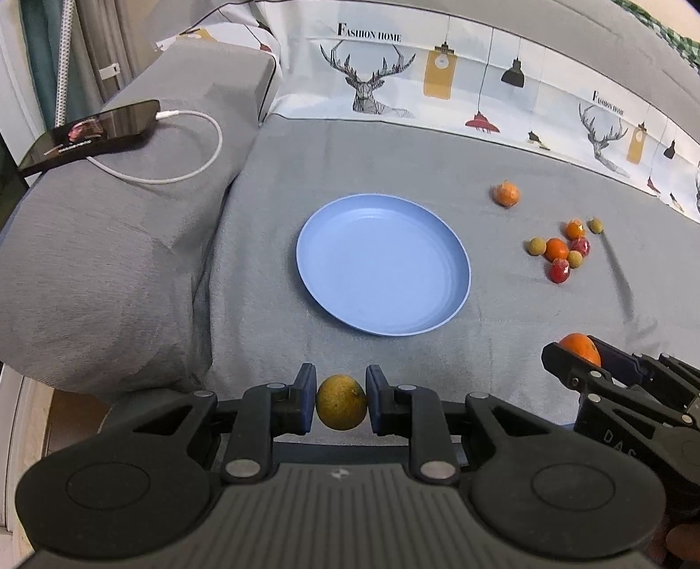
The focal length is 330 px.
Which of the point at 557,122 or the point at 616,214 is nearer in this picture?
the point at 616,214

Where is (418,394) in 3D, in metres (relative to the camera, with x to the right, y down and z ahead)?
(0.022, 0.034, 0.098)

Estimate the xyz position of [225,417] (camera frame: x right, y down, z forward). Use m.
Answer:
(-0.037, 0.040, 0.089)

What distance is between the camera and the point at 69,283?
16.9cm

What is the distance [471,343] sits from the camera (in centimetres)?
34.1

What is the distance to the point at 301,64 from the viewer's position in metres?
0.555

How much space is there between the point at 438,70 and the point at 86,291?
27.68 inches

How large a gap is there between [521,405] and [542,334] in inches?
3.85

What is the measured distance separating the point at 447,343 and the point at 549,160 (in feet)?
1.693

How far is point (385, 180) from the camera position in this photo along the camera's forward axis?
1.567ft

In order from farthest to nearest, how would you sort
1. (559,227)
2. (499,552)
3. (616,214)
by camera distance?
(616,214), (559,227), (499,552)

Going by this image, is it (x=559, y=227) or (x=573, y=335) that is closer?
(x=573, y=335)

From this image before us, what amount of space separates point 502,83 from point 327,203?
51.1 centimetres

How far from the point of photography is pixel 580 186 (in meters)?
0.547

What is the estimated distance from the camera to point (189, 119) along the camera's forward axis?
28.9 centimetres

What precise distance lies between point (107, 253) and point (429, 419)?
23.8 centimetres

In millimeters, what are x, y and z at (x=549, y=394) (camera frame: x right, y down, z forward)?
(228, 124, 313)

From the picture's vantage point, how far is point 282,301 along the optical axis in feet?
1.121

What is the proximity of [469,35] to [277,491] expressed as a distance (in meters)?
0.757

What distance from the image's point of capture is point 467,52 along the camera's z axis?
20.99 inches

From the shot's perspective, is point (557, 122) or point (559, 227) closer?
point (559, 227)

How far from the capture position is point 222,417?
88mm

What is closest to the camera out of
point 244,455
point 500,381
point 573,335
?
point 244,455
